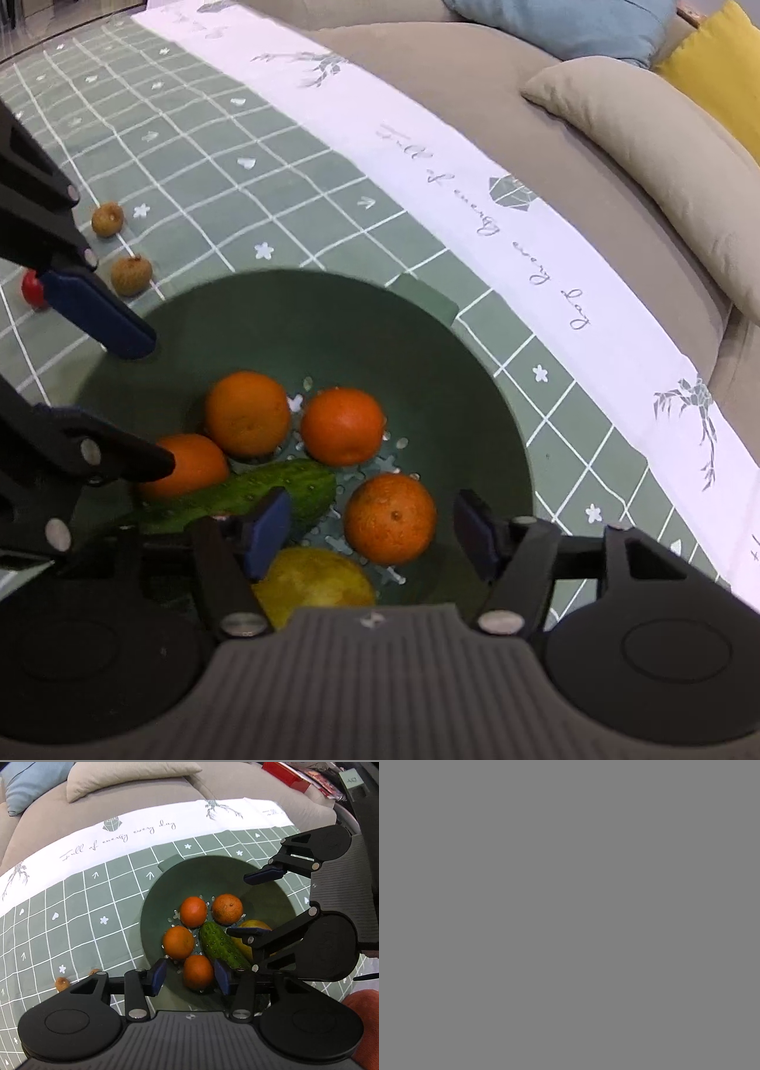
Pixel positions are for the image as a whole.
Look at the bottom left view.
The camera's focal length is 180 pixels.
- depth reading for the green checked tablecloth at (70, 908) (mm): 255
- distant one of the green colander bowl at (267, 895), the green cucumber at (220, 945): green colander bowl
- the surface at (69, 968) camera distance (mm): 218
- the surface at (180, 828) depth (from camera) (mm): 355
